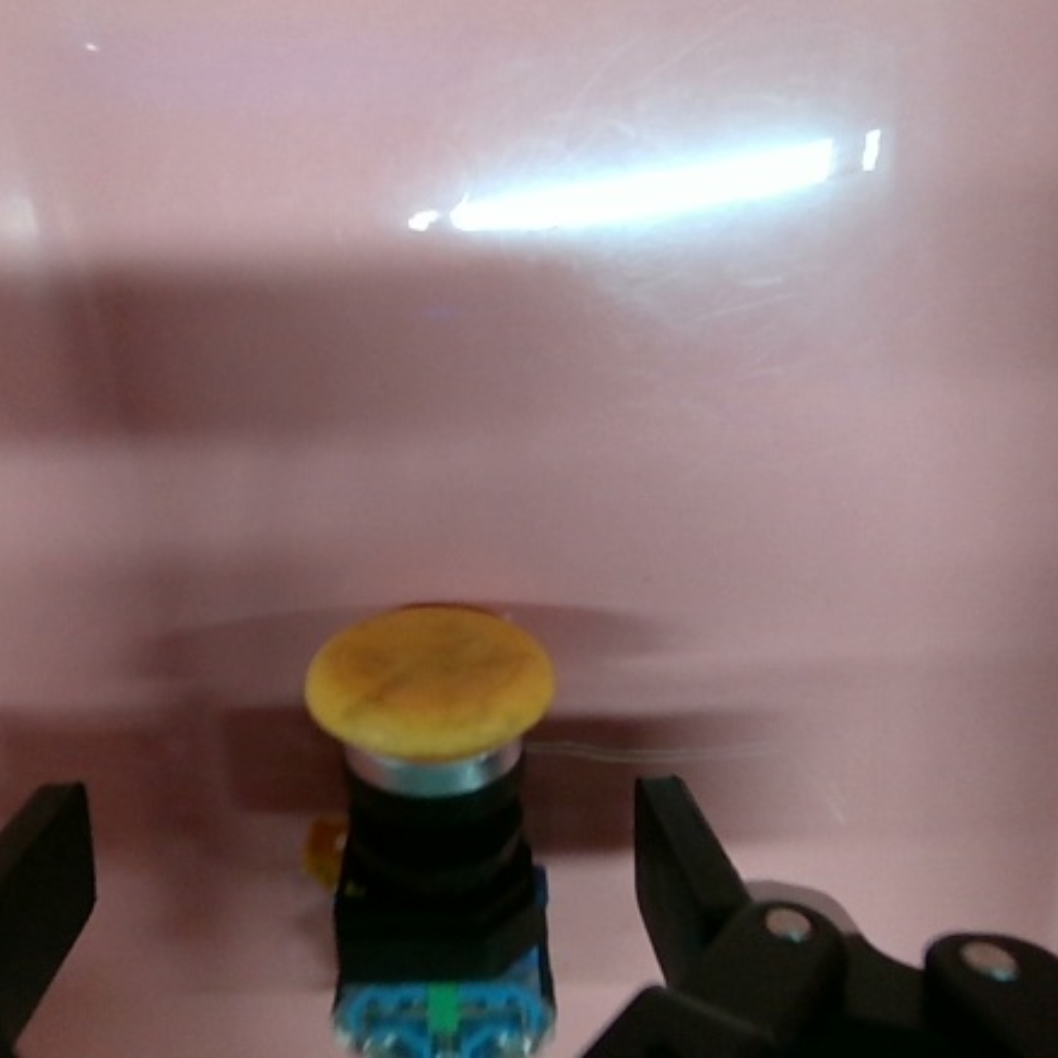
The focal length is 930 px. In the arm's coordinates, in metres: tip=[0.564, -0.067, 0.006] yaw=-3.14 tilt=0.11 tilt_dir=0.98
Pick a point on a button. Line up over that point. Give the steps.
Button: at (429, 830)
Spot straight below the gripper: (367, 823)
Error right in the picture: about 0.012 m
Error up in the picture: about 0.009 m
Picture right, in the arm's axes = (cos(yaw), sin(yaw)) = (cos(-3.14), sin(-3.14)) = (-1.000, -0.002)
Picture up, in the arm's axes = (-sin(yaw), cos(yaw)) = (0.002, -1.000)
Move = error right * picture right + error up * picture up = 0.012 * (-1.000, -0.002) + 0.009 * (0.002, -1.000) = (-0.012, -0.009) m
Target = tip + move = (0.564, -0.067) + (-0.012, -0.009) = (0.552, -0.076) m
Length of the move = sqrt((-0.012)^2 + (-0.009)^2) = 0.015 m
Already lined up (within 0.02 m)? 0.015 < 0.02, so yes
